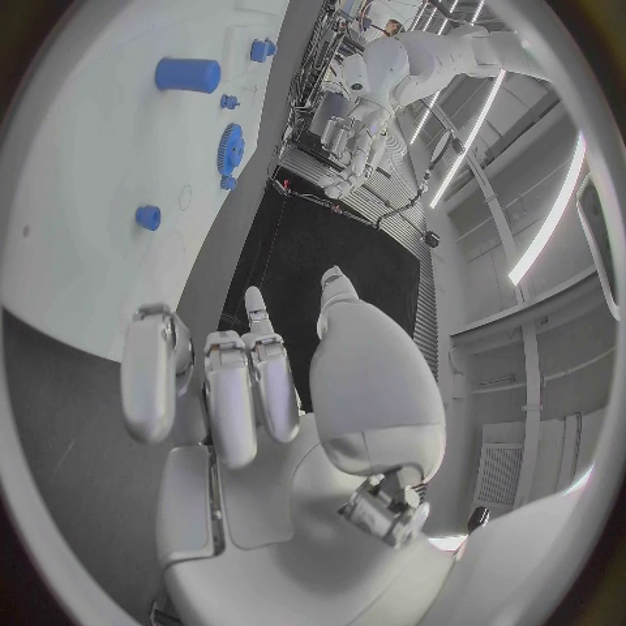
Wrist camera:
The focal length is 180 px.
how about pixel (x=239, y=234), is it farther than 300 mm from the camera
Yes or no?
yes

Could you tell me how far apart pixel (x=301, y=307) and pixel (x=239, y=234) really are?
534 mm

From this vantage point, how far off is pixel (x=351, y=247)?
1088 mm

